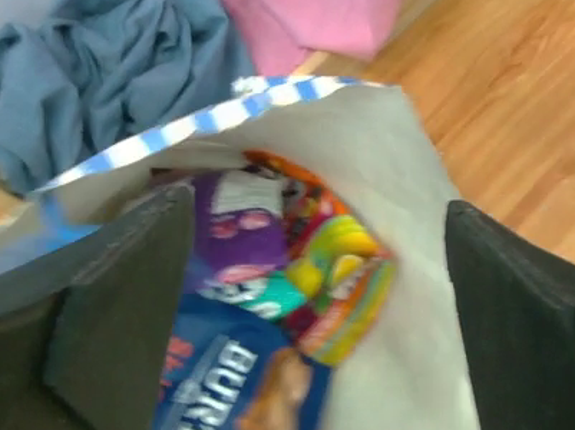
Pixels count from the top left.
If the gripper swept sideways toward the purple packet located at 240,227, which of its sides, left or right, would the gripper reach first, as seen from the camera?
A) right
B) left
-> A
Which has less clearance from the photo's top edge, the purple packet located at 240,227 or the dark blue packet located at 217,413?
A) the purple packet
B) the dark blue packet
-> A
